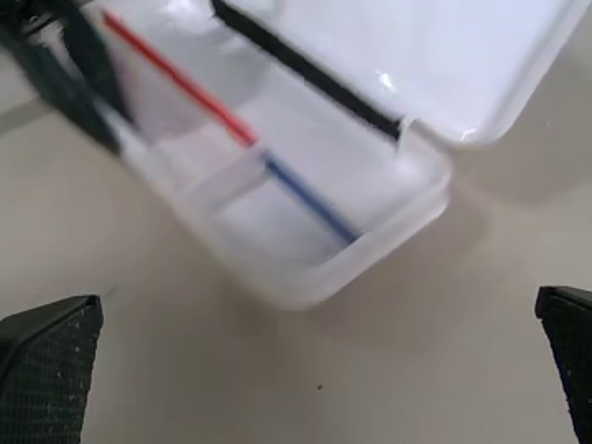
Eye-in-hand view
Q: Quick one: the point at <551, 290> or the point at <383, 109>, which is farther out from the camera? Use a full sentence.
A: Comparing how far the point at <383, 109> and the point at <551, 290> are from the camera, the farther is the point at <383, 109>.
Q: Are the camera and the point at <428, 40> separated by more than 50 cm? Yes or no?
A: No
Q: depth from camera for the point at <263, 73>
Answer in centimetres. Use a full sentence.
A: From the look of it, the point at <263, 73> is 33.8 cm from the camera.
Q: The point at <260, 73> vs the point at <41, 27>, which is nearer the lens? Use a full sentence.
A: Between the point at <260, 73> and the point at <41, 27>, the one that comes first in depth is the point at <41, 27>.
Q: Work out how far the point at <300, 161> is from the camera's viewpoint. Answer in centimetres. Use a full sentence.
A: From the look of it, the point at <300, 161> is 30.2 cm from the camera.
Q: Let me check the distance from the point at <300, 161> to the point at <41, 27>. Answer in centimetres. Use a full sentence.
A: Between the point at <300, 161> and the point at <41, 27>, the distance is 12.7 cm.
